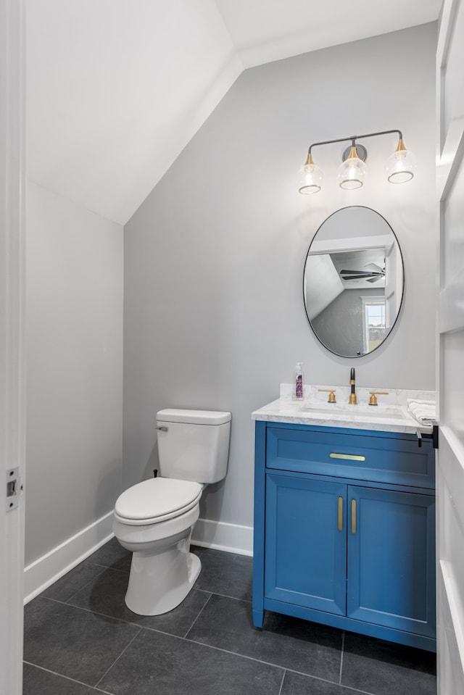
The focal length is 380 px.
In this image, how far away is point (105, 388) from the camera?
2.35 metres

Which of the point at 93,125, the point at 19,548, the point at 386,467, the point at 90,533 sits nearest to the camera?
the point at 19,548

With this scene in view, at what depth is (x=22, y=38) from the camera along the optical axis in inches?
27.4

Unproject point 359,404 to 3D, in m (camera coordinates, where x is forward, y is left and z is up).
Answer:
(1.94, -0.66, -0.30)

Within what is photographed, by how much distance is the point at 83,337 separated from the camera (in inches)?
84.9

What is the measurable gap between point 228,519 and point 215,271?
1.49 m

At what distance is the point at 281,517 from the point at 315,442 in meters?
0.36

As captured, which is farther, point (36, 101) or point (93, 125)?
point (93, 125)

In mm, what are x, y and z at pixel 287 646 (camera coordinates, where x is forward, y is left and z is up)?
(1519, -224, -1211)

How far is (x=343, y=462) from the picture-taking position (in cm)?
152

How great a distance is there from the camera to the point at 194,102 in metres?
2.12

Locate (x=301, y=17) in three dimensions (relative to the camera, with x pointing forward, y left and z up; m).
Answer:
(1.84, -0.34, 1.62)

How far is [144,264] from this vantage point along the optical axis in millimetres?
2451

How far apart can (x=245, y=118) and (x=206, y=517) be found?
2396mm

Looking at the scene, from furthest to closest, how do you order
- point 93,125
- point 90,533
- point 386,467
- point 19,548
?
point 90,533, point 93,125, point 386,467, point 19,548

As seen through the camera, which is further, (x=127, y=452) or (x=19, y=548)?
(x=127, y=452)

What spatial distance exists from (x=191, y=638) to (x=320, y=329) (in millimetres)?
1533

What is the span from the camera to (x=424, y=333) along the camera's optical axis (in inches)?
73.4

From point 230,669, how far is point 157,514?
0.62 m

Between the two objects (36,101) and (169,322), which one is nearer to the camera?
(36,101)

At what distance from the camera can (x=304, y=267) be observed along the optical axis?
2.08 meters

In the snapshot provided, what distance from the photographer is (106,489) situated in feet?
7.78

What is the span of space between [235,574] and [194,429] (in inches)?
31.1
